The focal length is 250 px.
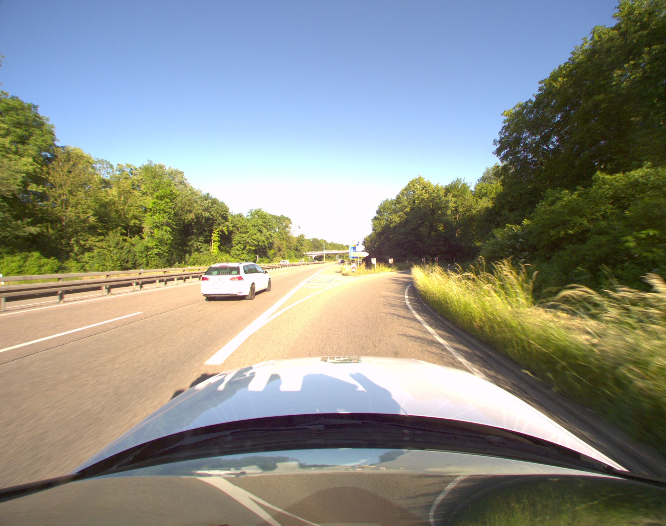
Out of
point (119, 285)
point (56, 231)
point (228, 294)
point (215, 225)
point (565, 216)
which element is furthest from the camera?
point (215, 225)

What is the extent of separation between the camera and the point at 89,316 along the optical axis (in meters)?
6.94

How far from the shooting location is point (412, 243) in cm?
4747

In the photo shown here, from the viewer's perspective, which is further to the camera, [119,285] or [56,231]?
[56,231]

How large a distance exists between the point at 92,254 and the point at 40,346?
36.7m

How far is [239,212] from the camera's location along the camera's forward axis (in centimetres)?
7995

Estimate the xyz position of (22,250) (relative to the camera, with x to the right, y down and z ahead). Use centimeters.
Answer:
(-3183, -108, 2522)

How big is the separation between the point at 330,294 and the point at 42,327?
8452mm

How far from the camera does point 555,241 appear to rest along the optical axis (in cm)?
1135

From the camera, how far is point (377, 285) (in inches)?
628

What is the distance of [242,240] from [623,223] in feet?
248

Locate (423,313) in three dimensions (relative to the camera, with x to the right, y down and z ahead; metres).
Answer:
(2.54, 1.54, 7.41)

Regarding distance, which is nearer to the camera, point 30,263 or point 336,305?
point 336,305

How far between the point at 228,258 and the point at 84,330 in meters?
62.4

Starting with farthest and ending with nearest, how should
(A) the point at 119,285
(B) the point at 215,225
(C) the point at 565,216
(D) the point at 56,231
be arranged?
(B) the point at 215,225 → (D) the point at 56,231 → (A) the point at 119,285 → (C) the point at 565,216

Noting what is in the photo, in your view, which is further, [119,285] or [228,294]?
[119,285]

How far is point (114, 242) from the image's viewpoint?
111 feet

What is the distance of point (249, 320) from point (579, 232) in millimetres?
12638

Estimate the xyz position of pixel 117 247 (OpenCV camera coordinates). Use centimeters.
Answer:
(-3052, -185, 3449)

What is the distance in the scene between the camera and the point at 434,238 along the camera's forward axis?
4495 centimetres

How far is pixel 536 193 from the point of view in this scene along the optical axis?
66.9ft

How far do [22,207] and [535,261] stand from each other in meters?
57.8

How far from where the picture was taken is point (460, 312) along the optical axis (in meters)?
5.77
